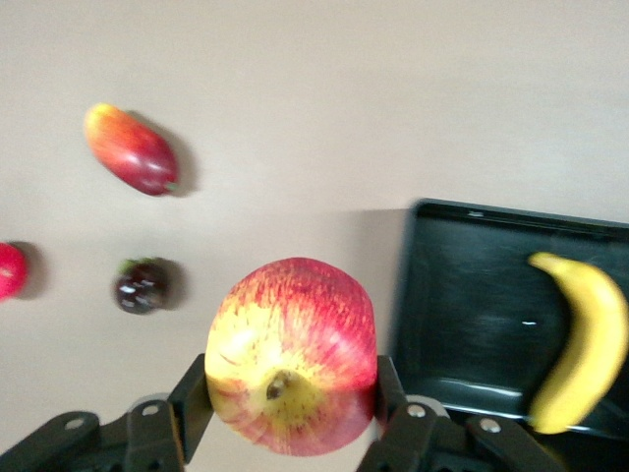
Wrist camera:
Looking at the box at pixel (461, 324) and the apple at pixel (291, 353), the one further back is the box.
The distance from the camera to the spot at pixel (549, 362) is 41.4 cm.
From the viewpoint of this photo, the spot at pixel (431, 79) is 40.0 cm away.
